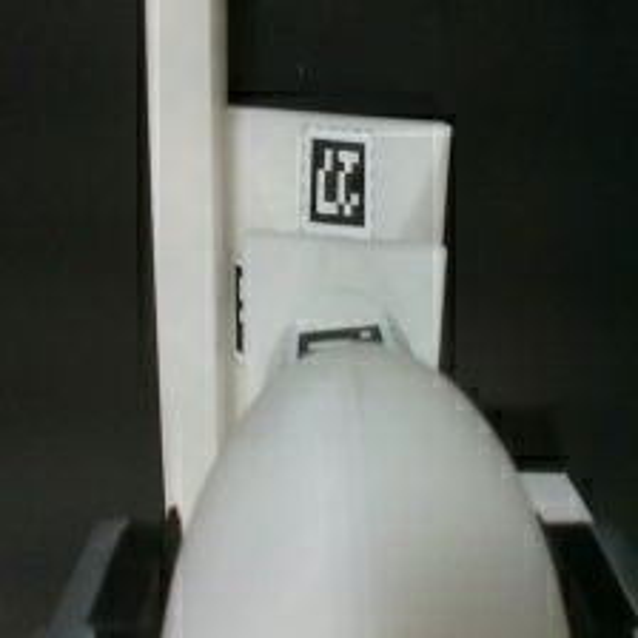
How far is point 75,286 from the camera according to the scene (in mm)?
187

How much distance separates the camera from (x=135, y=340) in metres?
0.192

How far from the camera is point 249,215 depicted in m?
0.169

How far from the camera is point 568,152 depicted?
7.17 inches

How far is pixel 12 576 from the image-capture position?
0.209 meters

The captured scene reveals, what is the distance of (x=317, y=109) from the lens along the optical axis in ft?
0.583

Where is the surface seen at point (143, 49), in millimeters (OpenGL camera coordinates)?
(-69, 57, -173)

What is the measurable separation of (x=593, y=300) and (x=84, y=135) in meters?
0.213

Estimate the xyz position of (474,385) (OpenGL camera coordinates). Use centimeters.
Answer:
(6.6, -1.8, -19.8)

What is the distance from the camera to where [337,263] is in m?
0.123

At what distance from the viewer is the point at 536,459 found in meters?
0.205

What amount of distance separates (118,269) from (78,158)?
28 millimetres

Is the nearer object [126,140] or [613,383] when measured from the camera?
[126,140]

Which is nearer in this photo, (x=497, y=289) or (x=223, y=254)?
(x=223, y=254)

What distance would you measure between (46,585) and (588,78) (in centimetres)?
26.6

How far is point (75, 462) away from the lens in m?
0.200

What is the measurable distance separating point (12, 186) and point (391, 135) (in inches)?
5.92

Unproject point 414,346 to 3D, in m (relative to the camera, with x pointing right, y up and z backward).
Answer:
(0.026, -0.005, -0.127)

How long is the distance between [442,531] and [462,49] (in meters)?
0.144

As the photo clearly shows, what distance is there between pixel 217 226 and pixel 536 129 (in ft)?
0.416

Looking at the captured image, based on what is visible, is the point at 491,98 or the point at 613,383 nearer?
the point at 491,98
